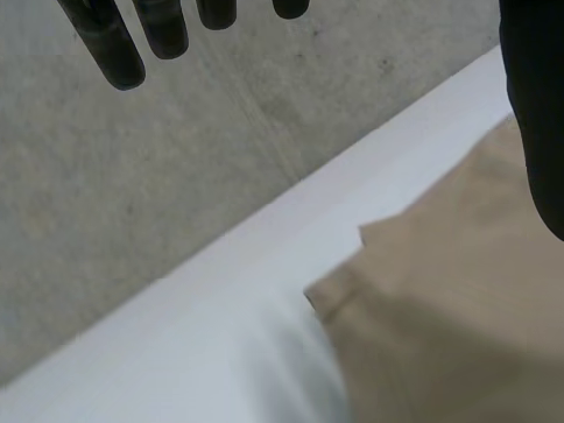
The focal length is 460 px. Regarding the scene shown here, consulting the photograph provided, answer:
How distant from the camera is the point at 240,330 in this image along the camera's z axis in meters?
0.380

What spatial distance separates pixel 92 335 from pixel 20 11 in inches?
15.53

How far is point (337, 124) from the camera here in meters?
0.664

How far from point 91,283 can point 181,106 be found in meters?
0.257

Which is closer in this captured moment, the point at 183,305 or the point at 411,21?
the point at 183,305

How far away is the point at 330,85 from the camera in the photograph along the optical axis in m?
0.652

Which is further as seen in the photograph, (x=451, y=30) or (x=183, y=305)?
(x=451, y=30)

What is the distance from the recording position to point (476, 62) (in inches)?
27.54

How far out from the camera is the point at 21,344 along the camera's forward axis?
594mm

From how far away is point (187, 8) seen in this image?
1.893 feet

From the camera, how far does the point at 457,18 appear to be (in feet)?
2.269

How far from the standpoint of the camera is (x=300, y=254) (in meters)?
0.448

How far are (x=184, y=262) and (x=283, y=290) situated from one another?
0.877 ft

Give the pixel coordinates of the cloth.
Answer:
(490, 349)

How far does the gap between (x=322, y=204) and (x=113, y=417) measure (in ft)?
0.970

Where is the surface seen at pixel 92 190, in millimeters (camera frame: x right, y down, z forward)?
(-238, -27, 586)

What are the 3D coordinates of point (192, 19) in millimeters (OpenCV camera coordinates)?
(-114, -248, 582)
